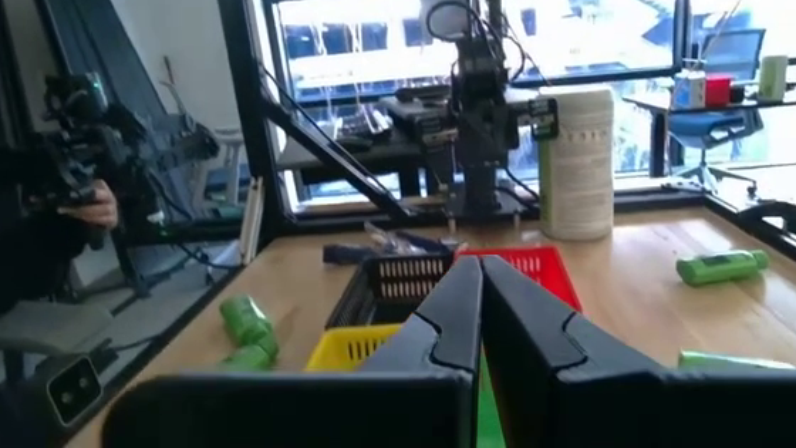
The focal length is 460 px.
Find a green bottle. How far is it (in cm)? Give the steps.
Position in the image: (731, 265)
Endpoints: (679, 274), (767, 259)
Size in the image = √((767 − 679)² + (274 − 259)²) = 89 px
Physical size ≈ 10.4 cm
Distance = focal length × physical size / size in the image = 460 × 10.4 / 89 = 53.8 cm
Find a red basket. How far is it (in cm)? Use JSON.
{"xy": [535, 260], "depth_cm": 51.9}
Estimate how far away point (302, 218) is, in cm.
82.5
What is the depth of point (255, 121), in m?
0.75
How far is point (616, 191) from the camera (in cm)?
81.9
